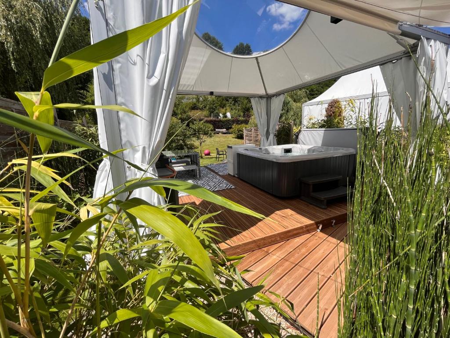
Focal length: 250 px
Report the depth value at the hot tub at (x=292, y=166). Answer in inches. Estimated at 165.0in.
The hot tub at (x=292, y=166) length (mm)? About 2102mm.
